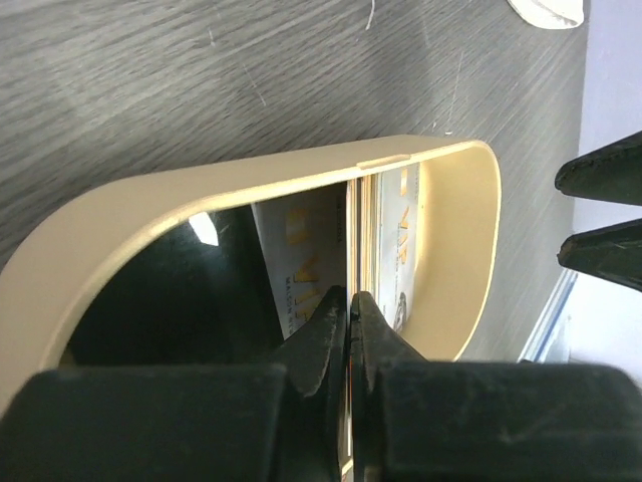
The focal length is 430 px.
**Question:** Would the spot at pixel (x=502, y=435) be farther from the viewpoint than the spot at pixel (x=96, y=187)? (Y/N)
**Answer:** N

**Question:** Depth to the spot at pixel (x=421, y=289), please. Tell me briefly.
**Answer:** The camera is 0.221 m from the spot at pixel (x=421, y=289).

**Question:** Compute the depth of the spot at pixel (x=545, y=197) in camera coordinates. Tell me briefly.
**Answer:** Approximately 0.408 m.

